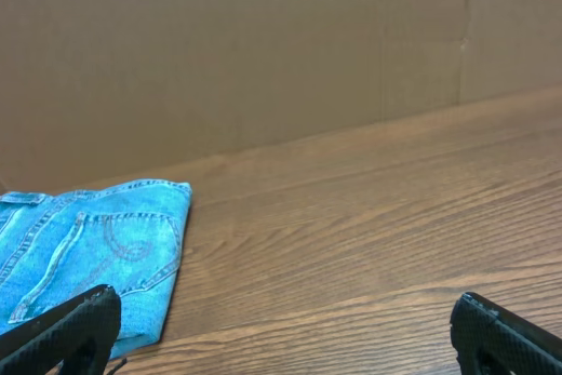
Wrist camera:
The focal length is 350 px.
**Question:** If the pocket @ 118,251 were removed, would the number of items to the left of the gripper, from the camera's view, go down?
**Answer:** yes

**Question:** Suppose two grippers wait at opposite side edges of the image. Which one, right or left, has the longer reach to the pocket @ 118,251?
**Answer:** right

